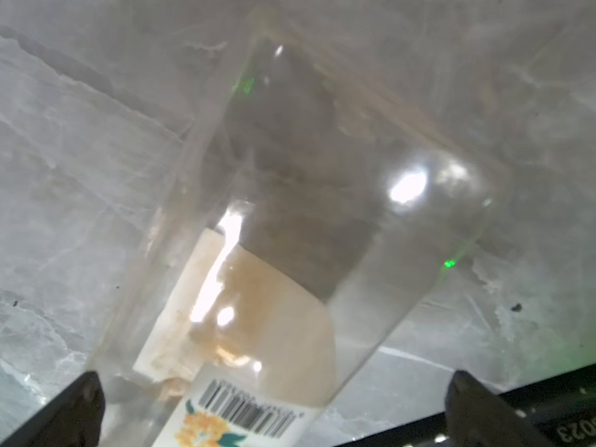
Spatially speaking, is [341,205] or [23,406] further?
[23,406]

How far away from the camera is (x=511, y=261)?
130 mm

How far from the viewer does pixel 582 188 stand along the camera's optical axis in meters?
0.120

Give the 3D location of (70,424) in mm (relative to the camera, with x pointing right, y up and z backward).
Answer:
(-55, -45, -82)

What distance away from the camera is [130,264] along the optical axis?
0.465 ft

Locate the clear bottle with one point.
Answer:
(286, 236)

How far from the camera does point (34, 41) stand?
11.2 cm

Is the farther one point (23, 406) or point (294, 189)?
point (23, 406)

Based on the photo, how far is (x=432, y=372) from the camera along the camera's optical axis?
14.9cm

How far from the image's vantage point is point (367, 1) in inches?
4.05

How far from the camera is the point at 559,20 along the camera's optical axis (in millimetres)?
103

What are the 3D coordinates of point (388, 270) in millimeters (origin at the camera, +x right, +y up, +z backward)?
(34, -16, -135)

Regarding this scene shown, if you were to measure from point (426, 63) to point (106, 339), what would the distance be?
0.170m

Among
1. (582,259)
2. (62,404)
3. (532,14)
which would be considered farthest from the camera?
(582,259)

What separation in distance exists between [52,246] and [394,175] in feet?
0.473

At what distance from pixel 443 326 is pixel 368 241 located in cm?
4.4

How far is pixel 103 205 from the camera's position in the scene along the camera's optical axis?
5.24 inches

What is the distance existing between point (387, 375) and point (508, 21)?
127mm
